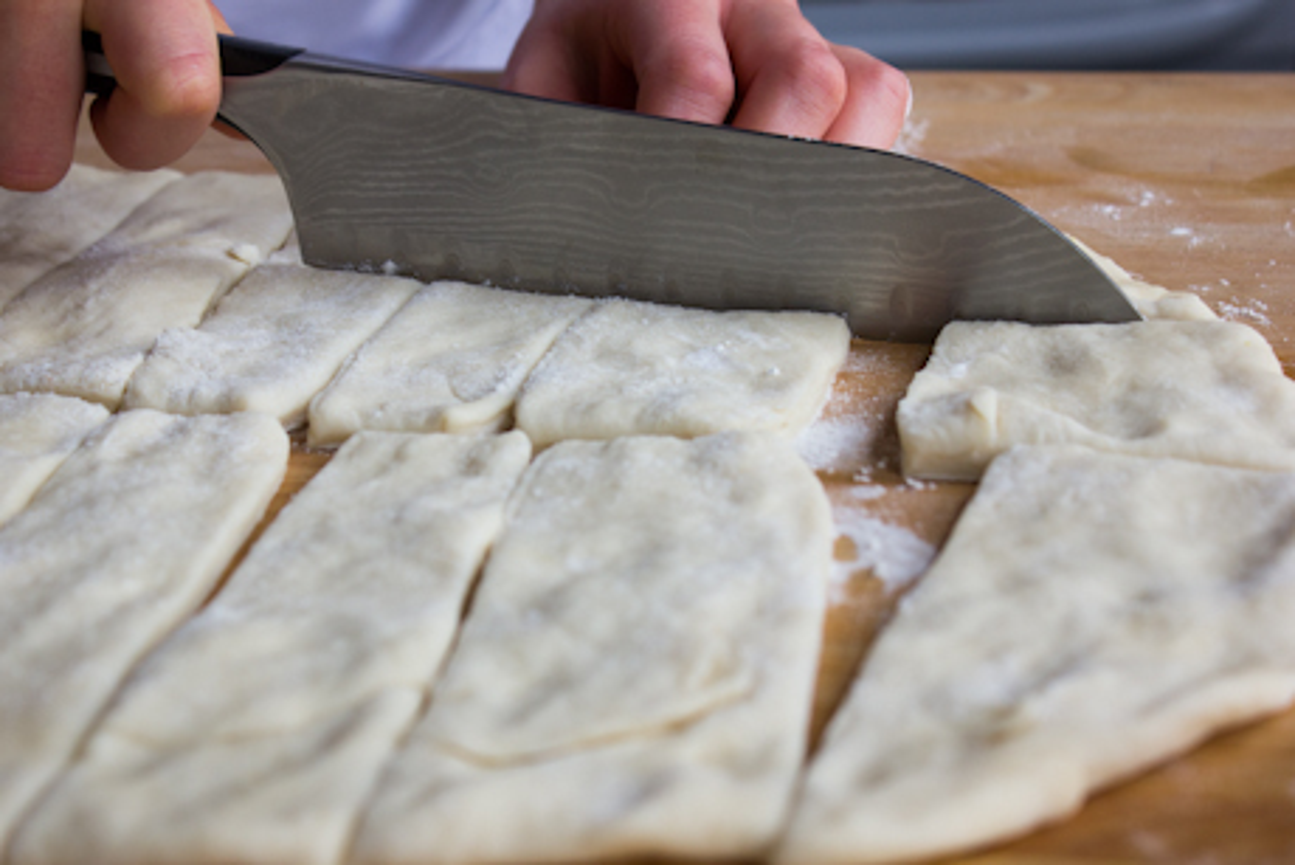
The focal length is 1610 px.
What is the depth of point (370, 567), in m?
0.281
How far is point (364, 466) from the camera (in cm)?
30.6
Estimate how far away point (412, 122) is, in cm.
35.1
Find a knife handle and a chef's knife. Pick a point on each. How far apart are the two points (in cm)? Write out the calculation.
Knife handle: at (229, 60), depth ≈ 34.8 cm
Chef's knife: at (634, 204), depth ≈ 34.4 cm
Offset across the image ≈ 9.3 cm
Depth offset = 34.8 − 34.4 = 0.4 cm
Straight-line distance = √(offset across the image² + depth offset²) = √(9.3² + 0.4²) = 9.3 cm
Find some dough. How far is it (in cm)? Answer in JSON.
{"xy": [682, 373], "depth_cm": 32.5}
